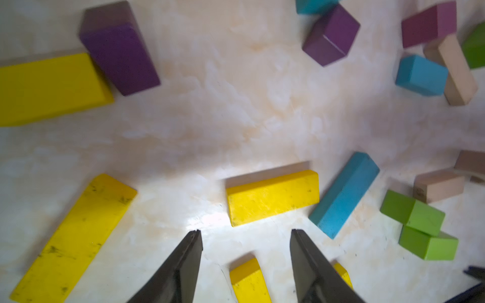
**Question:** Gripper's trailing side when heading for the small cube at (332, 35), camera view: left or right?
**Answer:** left

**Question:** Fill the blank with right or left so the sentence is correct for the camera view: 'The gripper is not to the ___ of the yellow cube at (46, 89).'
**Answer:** left

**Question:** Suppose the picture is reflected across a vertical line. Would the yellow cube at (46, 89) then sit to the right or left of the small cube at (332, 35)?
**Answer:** right

